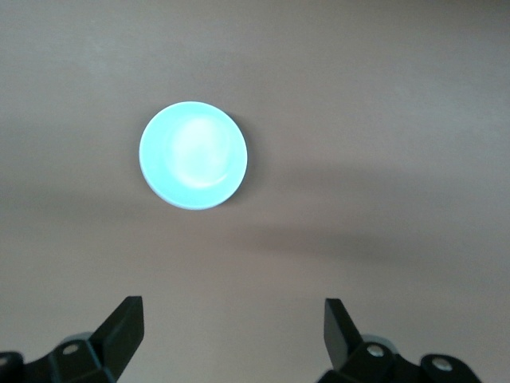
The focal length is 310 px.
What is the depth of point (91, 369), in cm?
9.5
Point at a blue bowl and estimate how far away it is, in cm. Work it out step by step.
Location: (192, 154)
Opposite edges: (139, 155), (247, 155)
Span in pixels = 247 - 139 = 108 px
Actual span ≈ 12.2 cm
Distance = focal length * actual span / span in pixels = 310 * 12.2 / 108 = 35.0 cm
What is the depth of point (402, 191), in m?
0.395
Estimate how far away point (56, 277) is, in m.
0.417
